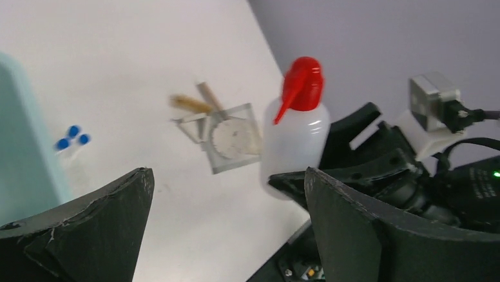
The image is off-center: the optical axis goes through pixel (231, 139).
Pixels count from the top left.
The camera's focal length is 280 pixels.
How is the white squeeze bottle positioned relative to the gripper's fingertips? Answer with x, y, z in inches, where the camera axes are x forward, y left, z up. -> 3.5, -2.2, 1.2
